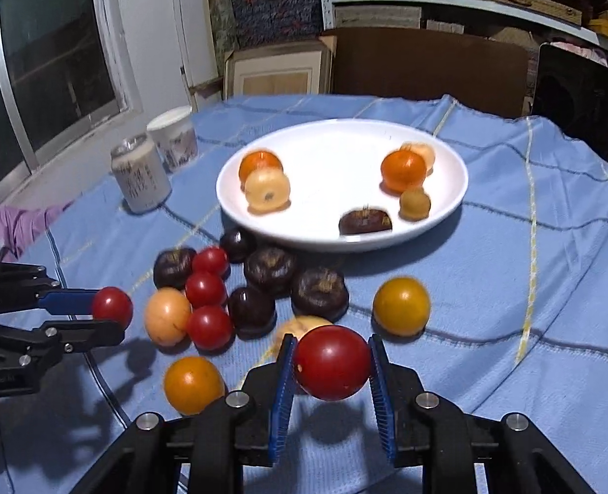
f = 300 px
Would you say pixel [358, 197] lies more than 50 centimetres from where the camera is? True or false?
false
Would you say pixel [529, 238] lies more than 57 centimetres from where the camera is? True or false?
false
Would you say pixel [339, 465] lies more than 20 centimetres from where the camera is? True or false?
false
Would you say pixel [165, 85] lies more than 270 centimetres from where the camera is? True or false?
false
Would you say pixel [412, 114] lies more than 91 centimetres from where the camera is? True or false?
false
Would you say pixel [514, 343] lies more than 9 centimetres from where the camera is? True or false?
true
